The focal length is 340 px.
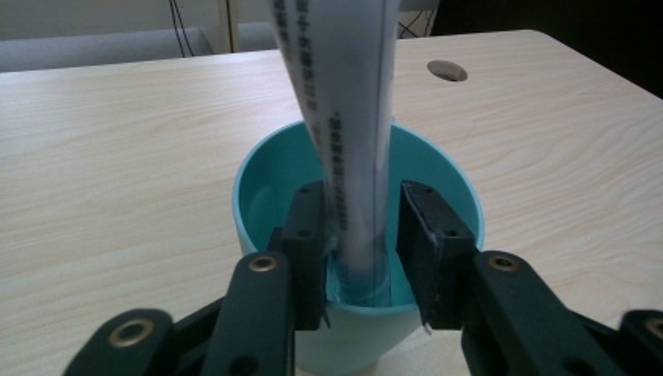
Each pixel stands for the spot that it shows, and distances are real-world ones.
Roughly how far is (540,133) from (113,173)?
0.38 metres

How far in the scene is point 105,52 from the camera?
1408 millimetres

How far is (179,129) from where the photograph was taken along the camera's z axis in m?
0.28

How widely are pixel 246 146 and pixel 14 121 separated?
0.18 meters

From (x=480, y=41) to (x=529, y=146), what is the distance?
0.743 ft

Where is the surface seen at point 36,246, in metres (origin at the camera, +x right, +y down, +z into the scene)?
(-0.171, 0.034, 0.195)

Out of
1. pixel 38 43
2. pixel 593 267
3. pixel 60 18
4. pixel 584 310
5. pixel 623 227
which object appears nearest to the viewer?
pixel 584 310

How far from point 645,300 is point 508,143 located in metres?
0.15

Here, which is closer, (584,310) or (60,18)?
(584,310)

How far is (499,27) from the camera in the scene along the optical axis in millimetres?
1142

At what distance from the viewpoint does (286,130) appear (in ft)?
0.44

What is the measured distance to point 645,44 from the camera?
836mm

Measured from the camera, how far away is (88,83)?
0.30 m

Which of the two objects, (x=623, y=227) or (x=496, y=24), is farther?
(x=496, y=24)

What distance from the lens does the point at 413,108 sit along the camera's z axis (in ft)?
1.10

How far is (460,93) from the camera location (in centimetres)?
36.8

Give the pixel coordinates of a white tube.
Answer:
(344, 124)

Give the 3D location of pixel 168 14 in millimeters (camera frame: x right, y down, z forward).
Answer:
(-581, -615, 1195)
